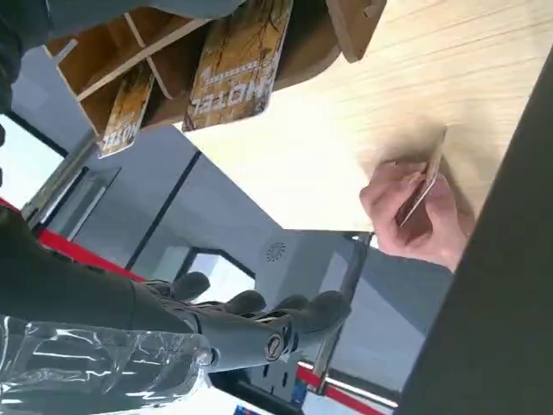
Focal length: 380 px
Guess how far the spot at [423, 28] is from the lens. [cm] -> Approximately 23.5 centimetres
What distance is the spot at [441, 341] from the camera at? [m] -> Approximately 0.062 metres
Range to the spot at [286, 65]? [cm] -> Approximately 13.6 centimetres
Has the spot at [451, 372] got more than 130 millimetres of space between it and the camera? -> No
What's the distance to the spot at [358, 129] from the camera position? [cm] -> Approximately 33.8 centimetres
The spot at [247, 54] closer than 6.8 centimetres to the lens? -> No
